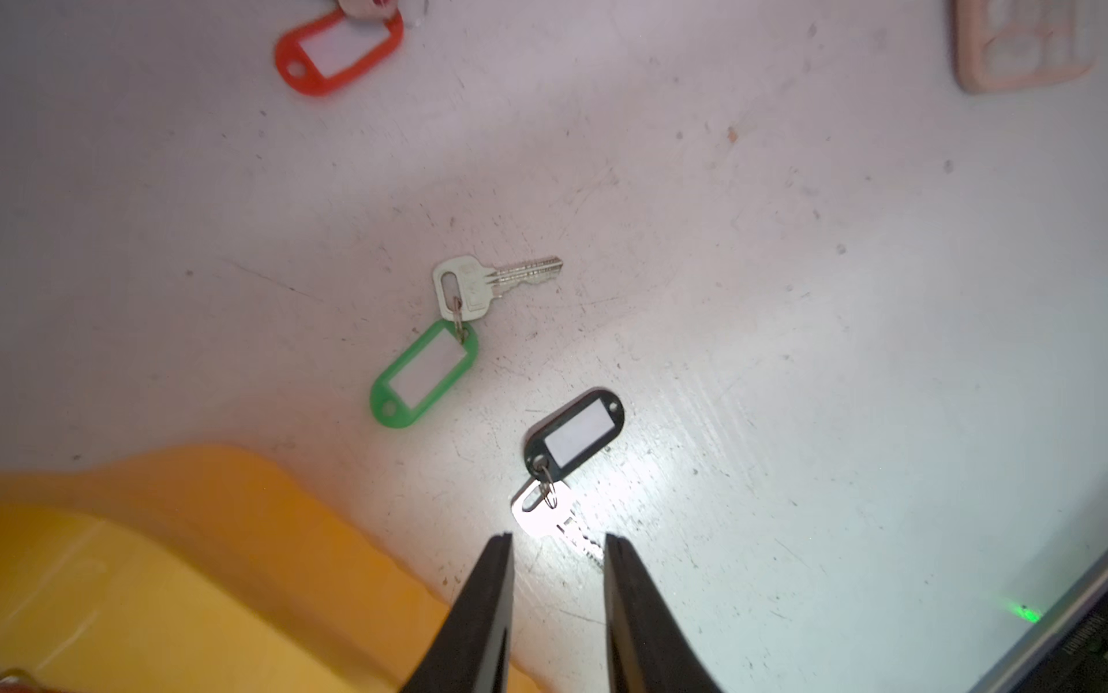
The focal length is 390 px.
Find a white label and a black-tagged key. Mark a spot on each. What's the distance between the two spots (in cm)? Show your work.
White label: pixel (433, 364), depth ~ 15.3 cm
Black-tagged key: pixel (582, 427), depth ~ 16.7 cm
Offset across the image ~ 6.5 cm
Depth offset = 16.7 - 15.3 = 1.4 cm
Straight-line distance = sqrt(offset across the image**2 + depth offset**2) = sqrt(6.5**2 + 1.4**2) = 6.6 cm
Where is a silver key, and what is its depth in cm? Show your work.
Location: (482, 282)
Opposite edges: (437, 294), (560, 269)
Apparent size = sqrt((560 - 437)**2 + (294 - 269)**2) = 126 px
Physical size ~ 5.1 cm
Depth = focal length * physical size / apparent size = 390 * 5.1 / 126 = 15.8 cm
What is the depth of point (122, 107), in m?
0.132
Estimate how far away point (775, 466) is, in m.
0.189
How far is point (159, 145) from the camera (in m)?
0.134
